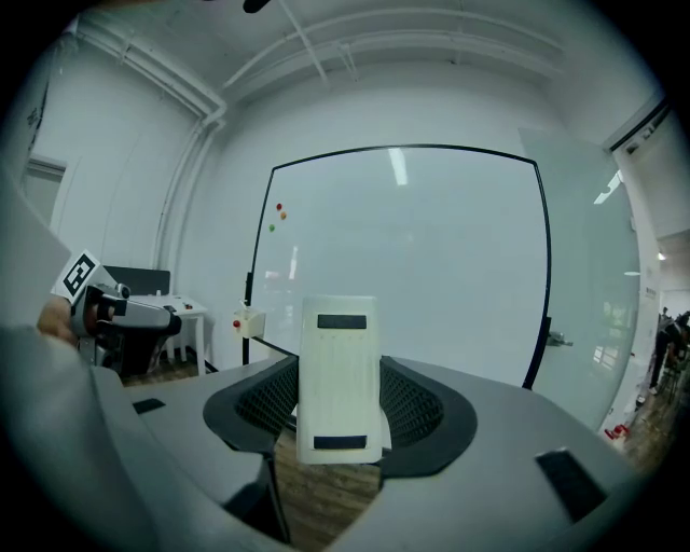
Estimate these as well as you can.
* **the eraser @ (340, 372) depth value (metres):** 0.10
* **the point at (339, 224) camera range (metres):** 0.58
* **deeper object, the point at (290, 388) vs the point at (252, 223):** point at (252, 223)
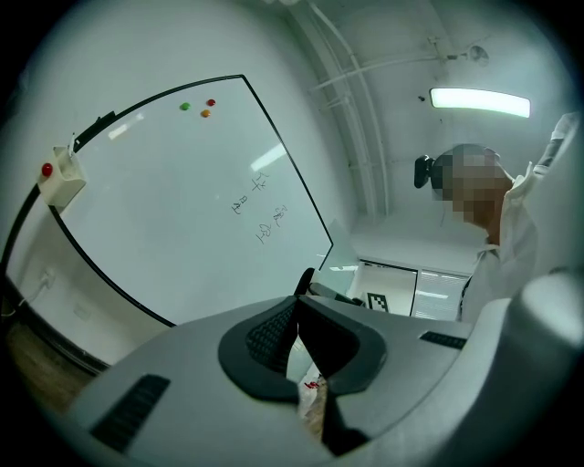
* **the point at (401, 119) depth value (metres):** 1.27
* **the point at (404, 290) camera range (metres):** 1.53
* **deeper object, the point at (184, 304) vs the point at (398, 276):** point at (398, 276)
